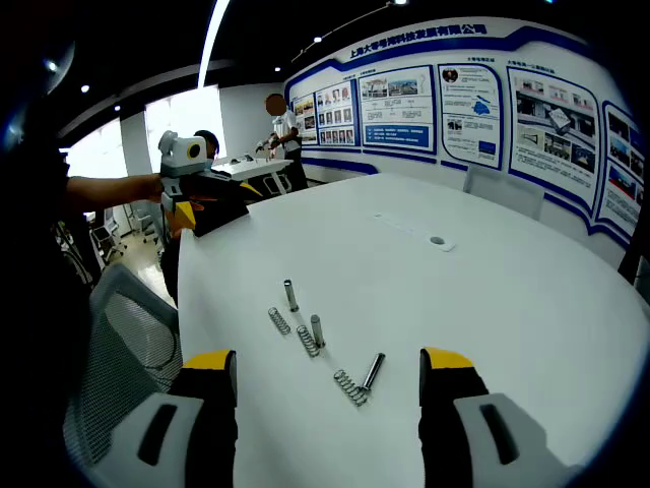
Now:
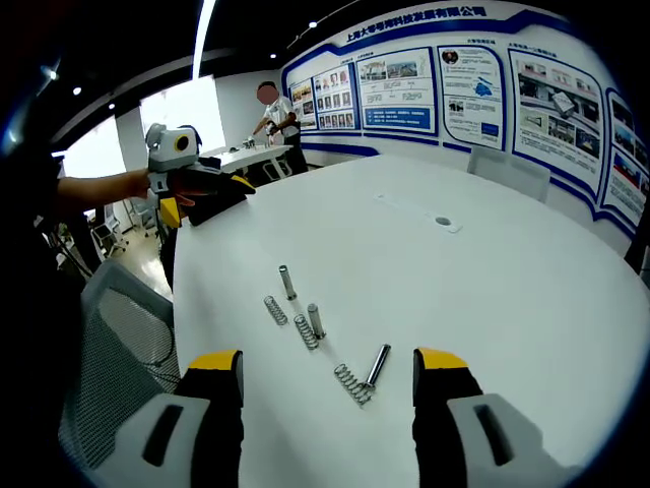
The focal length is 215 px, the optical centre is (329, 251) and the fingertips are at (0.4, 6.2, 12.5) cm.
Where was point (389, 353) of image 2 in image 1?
[384, 361]
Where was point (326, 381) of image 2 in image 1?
[326, 386]
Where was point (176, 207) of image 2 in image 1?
[191, 211]
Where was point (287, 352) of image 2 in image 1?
[290, 359]
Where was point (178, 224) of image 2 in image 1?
[192, 227]
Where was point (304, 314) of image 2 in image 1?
[306, 325]
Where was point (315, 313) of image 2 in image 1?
[317, 324]
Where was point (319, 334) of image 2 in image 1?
[320, 343]
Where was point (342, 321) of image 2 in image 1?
[340, 331]
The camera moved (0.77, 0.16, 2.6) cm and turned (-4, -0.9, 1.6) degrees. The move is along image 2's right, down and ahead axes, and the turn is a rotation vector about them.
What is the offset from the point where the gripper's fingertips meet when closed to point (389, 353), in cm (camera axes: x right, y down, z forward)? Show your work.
In image 1: (384, 361)
Lens distortion: too large to triangulate
Depth by eye: about 22.8 cm
Right of the camera: about 7.2 cm
Down from the camera: about 12.0 cm
From the fingertips = (right, down, depth) - fingertips = (7.2, 12.0, 22.8) - (0.4, 6.2, 12.5) = (6.8, 5.8, 10.3) cm
Between the fingers? no
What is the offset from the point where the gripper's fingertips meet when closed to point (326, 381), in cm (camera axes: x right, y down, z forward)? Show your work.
In image 1: (326, 386)
Lens distortion: too large to triangulate
Depth by eye: about 20.7 cm
Right of the camera: about -0.3 cm
Down from the camera: about 14.4 cm
From the fingertips = (right, down, depth) - fingertips = (-0.3, 14.4, 20.7) - (0.4, 6.2, 12.5) = (-0.7, 8.2, 8.2) cm
Between the fingers? no
